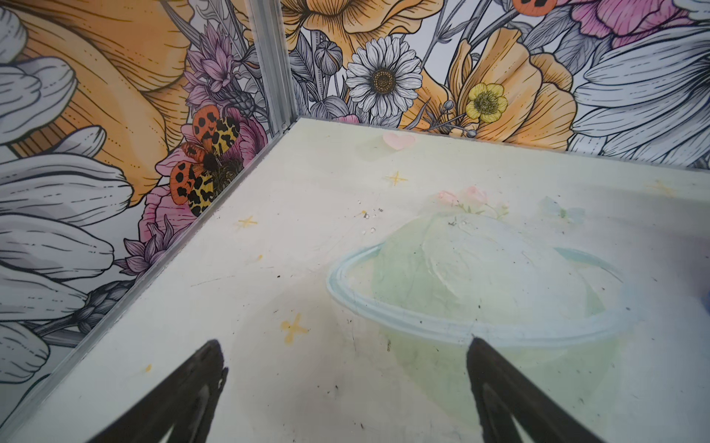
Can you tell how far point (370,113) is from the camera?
Looks like 47.1 centimetres.
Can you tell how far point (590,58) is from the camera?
Looks like 32.3 centimetres.
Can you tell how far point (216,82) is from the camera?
Looks like 35.1 centimetres.
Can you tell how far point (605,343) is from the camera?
Looks like 19.5 centimetres.
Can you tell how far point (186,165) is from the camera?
Looks like 33.2 centimetres.
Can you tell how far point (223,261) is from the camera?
Looks like 26.0 centimetres.
